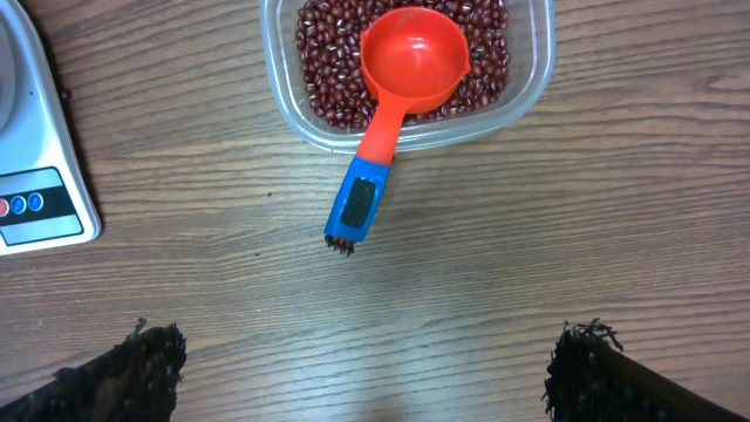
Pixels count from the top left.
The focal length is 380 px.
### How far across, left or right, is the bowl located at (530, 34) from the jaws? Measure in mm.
With respect to the gripper tips, the lateral displacement of the bowl is 89 millimetres to the right.

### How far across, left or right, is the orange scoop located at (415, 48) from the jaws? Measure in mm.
With respect to the gripper tips, the lateral displacement of the orange scoop located at (415, 48) is 27 millimetres to the right.

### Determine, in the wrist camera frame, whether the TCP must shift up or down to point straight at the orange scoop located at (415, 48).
Going by the hand-eye camera, the hand must shift toward the orange scoop located at (415, 48) up.

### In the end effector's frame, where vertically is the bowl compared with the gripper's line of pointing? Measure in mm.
To line the gripper up with the bowl in its own frame, it must move 72 millimetres up.

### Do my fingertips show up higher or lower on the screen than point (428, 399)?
In the image, the fingertips appear higher than point (428, 399).

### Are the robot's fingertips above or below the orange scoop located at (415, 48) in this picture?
In the picture, the robot's fingertips are below the orange scoop located at (415, 48).

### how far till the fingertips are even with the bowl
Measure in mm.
Measured along the approach axis, the fingertips are short of the bowl by 165 millimetres.

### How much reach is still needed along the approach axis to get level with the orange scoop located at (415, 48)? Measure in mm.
The forward offset of the orange scoop located at (415, 48) from the gripper's fingertips along the gripper's axis is 195 millimetres.

